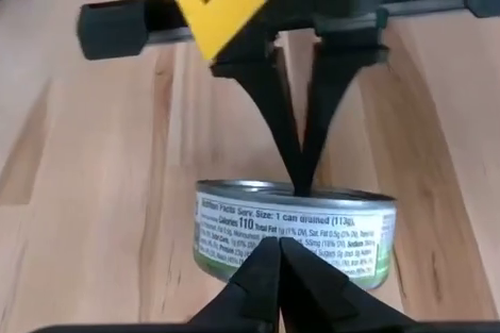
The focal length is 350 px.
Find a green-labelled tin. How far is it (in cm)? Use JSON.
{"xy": [340, 221], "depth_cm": 11.8}
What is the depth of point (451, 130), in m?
0.21
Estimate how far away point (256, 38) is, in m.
0.14
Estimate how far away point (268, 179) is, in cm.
21.2
